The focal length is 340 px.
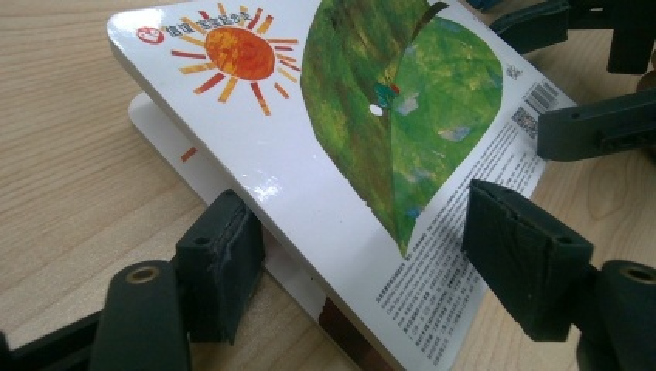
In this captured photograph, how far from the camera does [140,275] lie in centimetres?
6.3

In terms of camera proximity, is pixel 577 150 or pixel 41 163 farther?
pixel 577 150

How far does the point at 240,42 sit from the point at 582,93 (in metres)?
0.241

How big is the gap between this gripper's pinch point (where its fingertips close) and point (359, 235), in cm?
3.2

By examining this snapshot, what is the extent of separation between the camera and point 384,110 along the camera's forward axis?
0.106 m

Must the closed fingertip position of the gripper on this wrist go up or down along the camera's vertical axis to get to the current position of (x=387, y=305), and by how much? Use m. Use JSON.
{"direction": "down", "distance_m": 0.020}

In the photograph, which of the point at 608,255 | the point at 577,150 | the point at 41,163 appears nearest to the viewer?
the point at 41,163

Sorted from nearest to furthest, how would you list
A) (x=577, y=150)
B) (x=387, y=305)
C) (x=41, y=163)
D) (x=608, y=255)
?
1. (x=387, y=305)
2. (x=41, y=163)
3. (x=577, y=150)
4. (x=608, y=255)

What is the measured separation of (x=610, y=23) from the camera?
0.190 meters

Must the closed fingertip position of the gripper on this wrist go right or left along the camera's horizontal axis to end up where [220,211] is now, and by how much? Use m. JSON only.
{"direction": "left", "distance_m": 0.034}

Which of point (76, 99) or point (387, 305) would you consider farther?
point (76, 99)

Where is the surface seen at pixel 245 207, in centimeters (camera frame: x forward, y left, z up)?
(8.0, 2.0, -0.5)

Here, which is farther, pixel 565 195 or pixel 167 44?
pixel 565 195

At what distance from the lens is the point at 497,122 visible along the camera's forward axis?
140 millimetres

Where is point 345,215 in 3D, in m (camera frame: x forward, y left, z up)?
(0.083, -0.004, -0.007)

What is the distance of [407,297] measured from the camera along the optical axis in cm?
8.1

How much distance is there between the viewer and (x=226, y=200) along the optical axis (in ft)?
0.267

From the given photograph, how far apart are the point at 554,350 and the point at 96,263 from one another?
0.530 feet

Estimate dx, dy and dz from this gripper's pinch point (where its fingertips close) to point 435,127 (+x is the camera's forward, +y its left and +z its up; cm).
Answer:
(0.0, -2.7, 2.7)

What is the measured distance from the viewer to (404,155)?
10.0 centimetres

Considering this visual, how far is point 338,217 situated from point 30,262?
0.086 m

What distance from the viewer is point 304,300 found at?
107 millimetres

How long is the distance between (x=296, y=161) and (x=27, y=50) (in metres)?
0.113

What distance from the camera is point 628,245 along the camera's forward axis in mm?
168

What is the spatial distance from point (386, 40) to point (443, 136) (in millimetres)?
48

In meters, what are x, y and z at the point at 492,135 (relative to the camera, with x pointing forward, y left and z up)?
(0.132, -0.065, 0.020)

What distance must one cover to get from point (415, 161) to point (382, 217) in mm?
23
